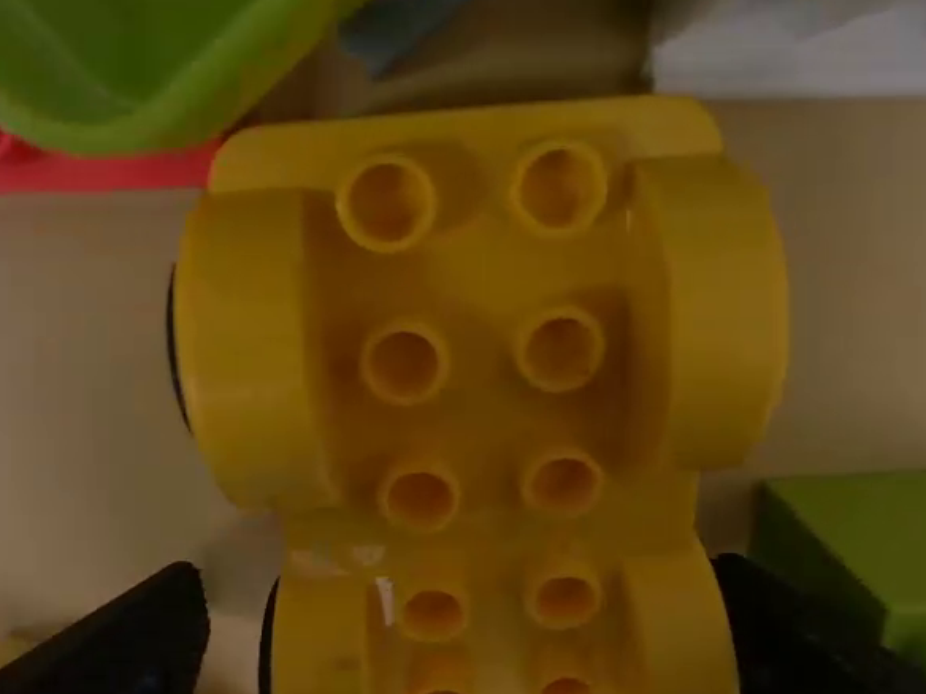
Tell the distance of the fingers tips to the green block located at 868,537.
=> Roughly 5.7 cm.
